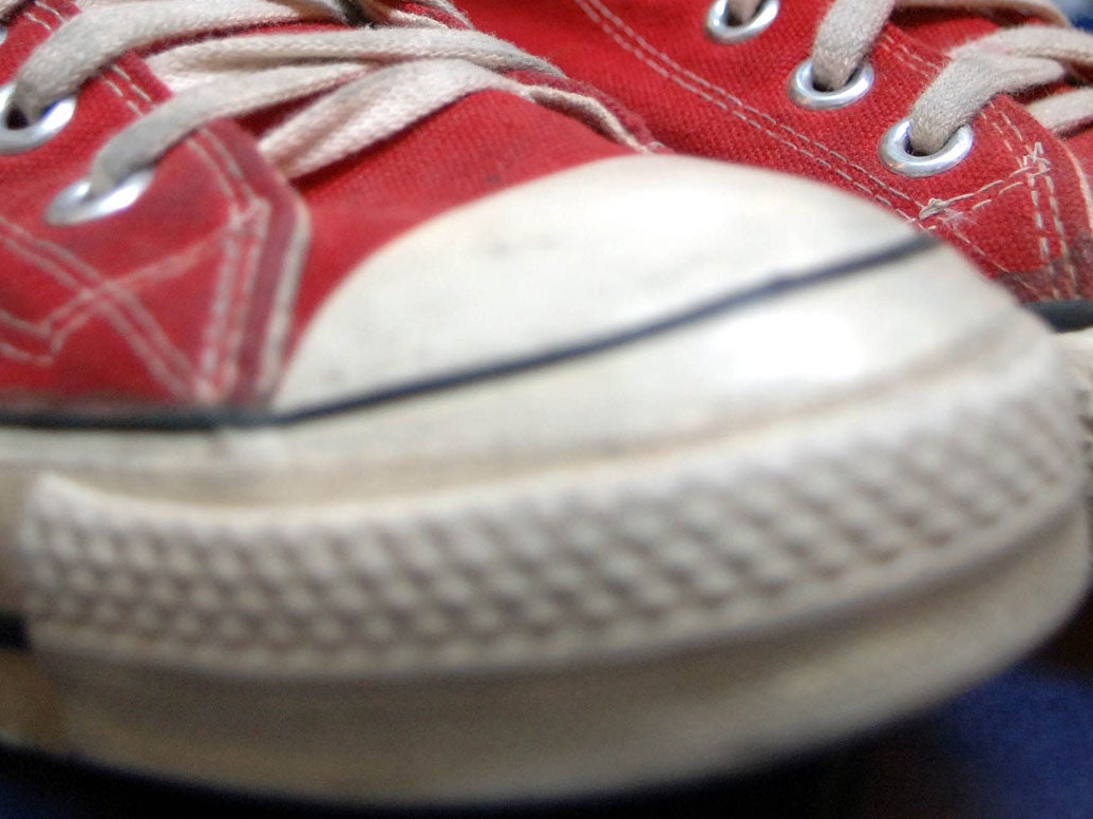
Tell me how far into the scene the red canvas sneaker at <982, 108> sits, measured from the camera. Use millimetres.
Its depth is about 284 millimetres.
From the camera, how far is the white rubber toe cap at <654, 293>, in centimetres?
Around 20.4 centimetres.
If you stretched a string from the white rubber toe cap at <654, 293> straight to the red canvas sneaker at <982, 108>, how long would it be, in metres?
approx 0.093 metres
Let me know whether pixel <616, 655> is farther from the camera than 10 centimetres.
yes
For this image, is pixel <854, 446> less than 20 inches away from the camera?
yes
